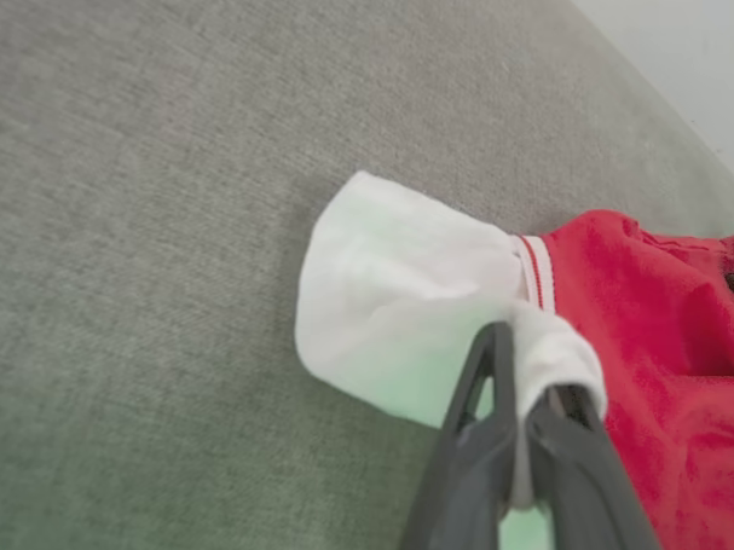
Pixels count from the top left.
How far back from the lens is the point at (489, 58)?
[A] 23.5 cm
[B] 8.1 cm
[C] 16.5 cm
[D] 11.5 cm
[A] 23.5 cm
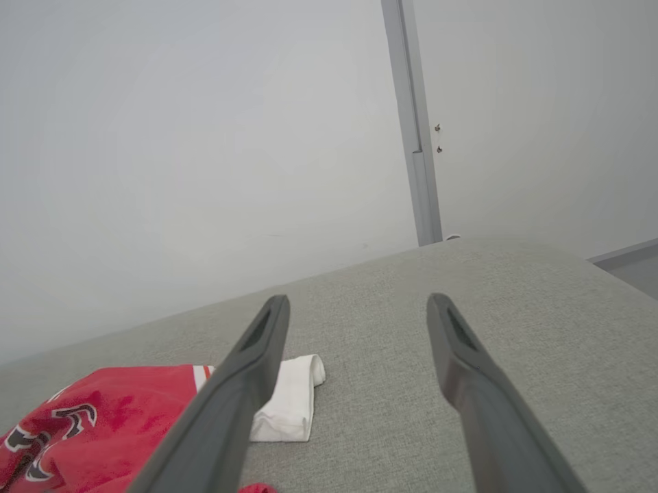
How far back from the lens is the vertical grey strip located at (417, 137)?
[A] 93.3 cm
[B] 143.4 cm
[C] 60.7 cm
[C] 60.7 cm
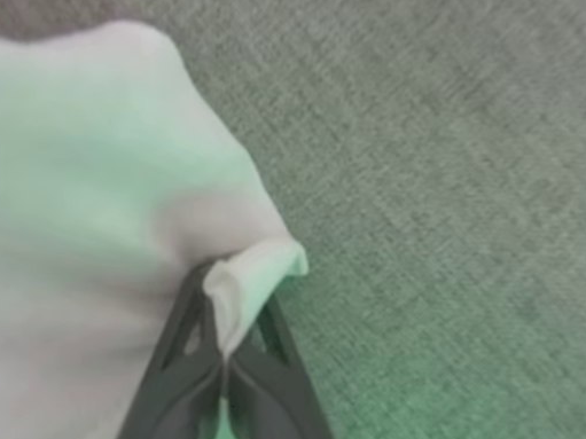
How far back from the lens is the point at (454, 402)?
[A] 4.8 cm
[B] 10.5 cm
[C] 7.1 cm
[B] 10.5 cm
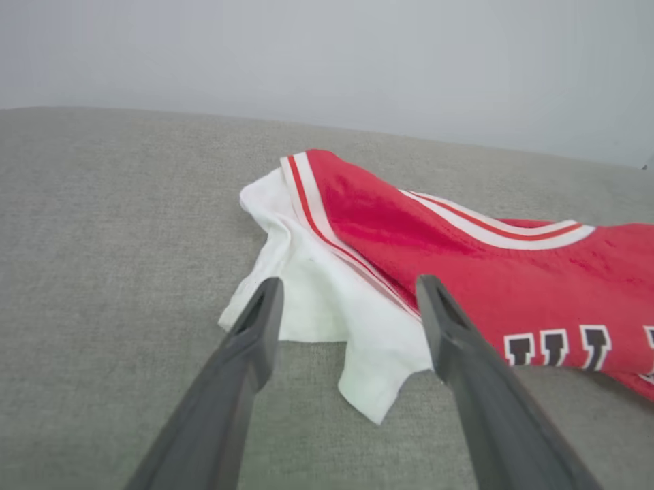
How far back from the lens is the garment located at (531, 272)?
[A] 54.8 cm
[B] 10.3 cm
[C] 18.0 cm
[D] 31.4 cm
[C] 18.0 cm
